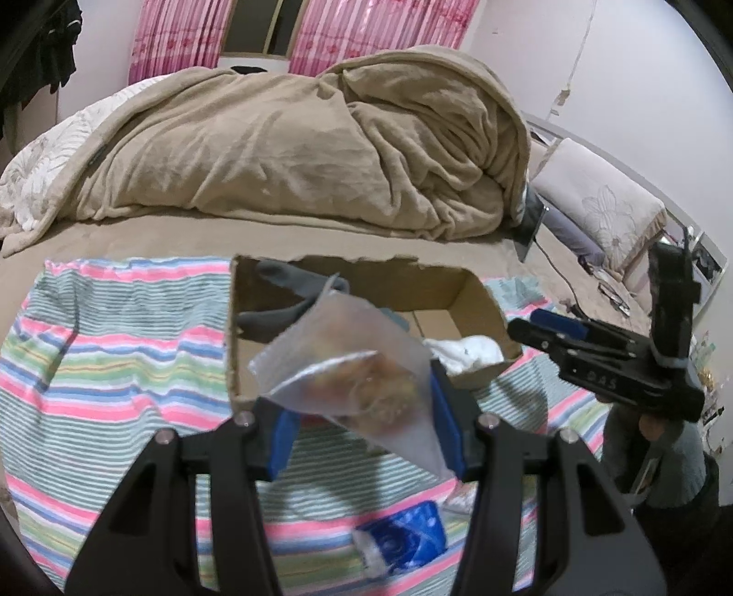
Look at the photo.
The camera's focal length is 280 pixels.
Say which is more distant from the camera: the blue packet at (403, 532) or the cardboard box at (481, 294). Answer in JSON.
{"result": "cardboard box"}
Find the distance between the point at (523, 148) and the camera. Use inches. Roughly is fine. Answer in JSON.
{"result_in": 19}
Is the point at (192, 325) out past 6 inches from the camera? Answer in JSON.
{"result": true}
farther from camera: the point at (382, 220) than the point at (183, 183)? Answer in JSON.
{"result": true}
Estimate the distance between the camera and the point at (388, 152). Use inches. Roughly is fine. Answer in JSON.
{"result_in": 18}
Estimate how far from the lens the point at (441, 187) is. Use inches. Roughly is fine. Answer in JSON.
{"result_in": 20}
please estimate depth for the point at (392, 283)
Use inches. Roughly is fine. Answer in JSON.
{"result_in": 11}
